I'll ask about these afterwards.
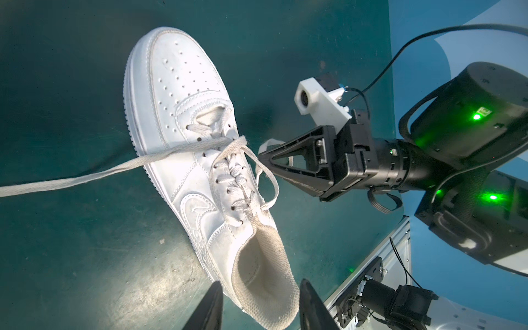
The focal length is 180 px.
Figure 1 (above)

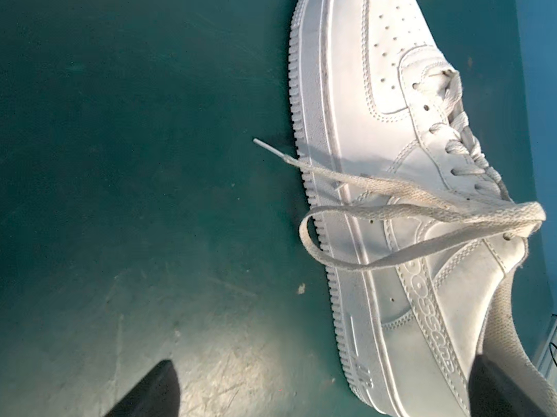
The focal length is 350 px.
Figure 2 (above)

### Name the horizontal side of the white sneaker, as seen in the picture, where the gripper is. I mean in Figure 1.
right

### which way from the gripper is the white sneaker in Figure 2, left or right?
right

